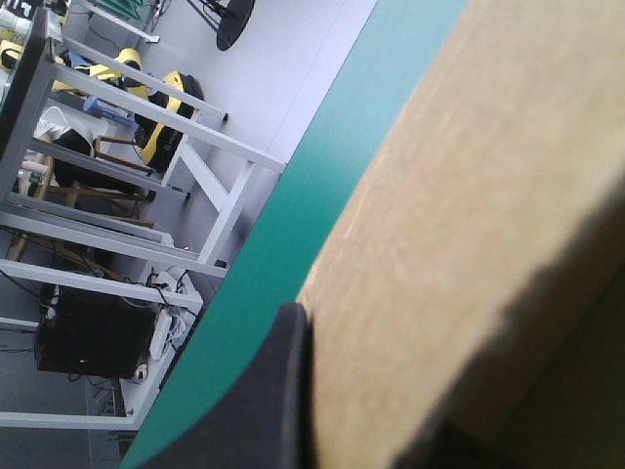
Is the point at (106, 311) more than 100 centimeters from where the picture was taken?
yes
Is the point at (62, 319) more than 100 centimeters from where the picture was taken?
yes
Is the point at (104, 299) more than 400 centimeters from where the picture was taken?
no
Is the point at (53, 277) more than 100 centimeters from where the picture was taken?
yes
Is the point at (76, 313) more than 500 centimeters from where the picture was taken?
no
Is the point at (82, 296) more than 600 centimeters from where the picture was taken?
no
